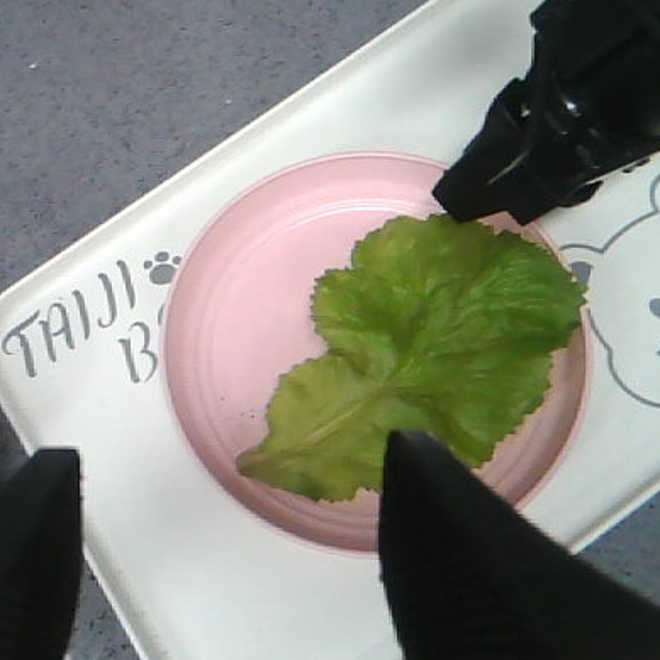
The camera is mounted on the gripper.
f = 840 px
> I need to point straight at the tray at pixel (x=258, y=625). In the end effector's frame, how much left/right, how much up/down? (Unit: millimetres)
right by 19 millimetres and down by 202 millimetres
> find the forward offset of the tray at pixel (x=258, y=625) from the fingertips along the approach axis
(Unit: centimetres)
18.8 centimetres
